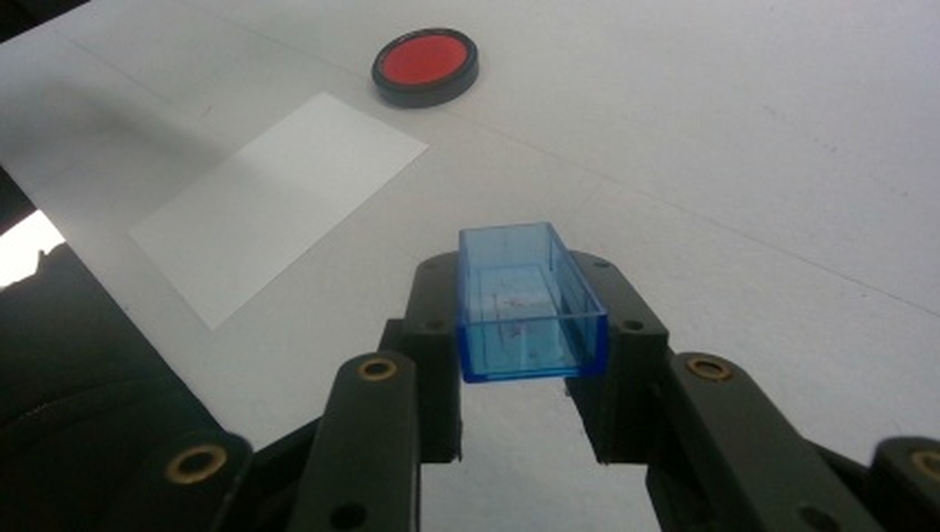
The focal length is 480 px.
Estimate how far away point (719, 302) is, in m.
0.194
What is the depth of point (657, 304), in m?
0.198
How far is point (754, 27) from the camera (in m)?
0.293
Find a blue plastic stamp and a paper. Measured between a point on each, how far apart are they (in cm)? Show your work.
Blue plastic stamp: at (533, 315), depth ≈ 7.9 cm
Paper: at (242, 222), depth ≈ 26.5 cm
Offset across the image ≈ 13.9 cm
Depth offset = 26.5 − 7.9 = 18.6 cm
Distance = √(offset across the image² + depth offset²) = √(13.9² + 18.6²) = 23.2 cm
